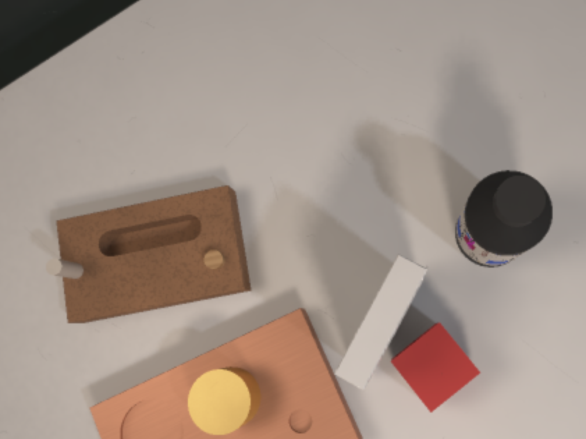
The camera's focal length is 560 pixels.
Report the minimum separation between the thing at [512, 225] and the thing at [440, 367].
58 millimeters
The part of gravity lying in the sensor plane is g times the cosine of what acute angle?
74 degrees
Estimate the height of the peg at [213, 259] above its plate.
6 millimeters
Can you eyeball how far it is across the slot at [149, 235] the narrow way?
22 millimeters
